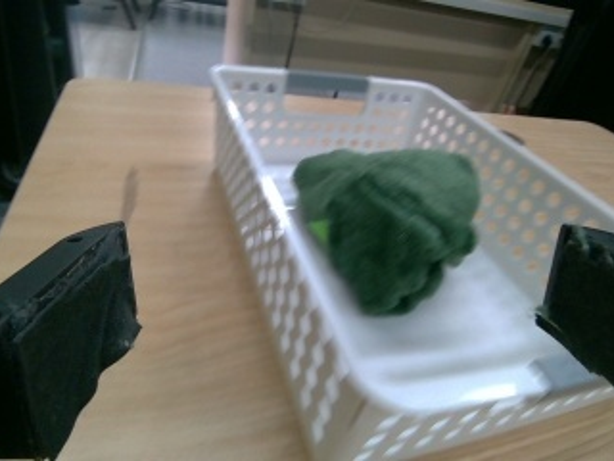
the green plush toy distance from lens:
239 millimetres.
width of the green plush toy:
103 millimetres.
